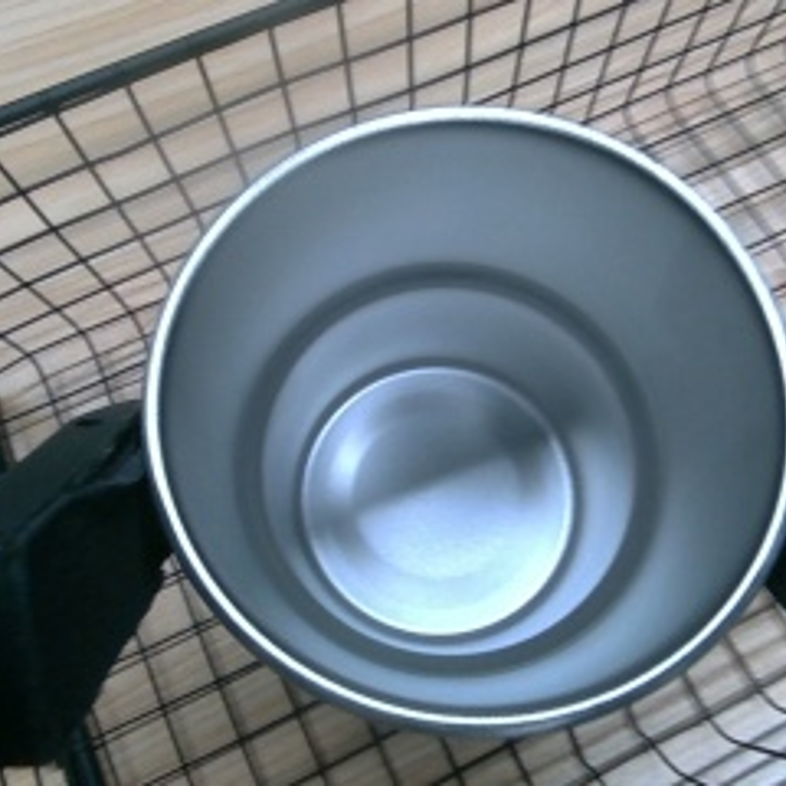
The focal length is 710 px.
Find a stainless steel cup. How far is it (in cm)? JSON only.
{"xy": [476, 397], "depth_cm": 13.0}
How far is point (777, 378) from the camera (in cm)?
7.5
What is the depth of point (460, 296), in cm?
11.9
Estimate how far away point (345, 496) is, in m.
0.129
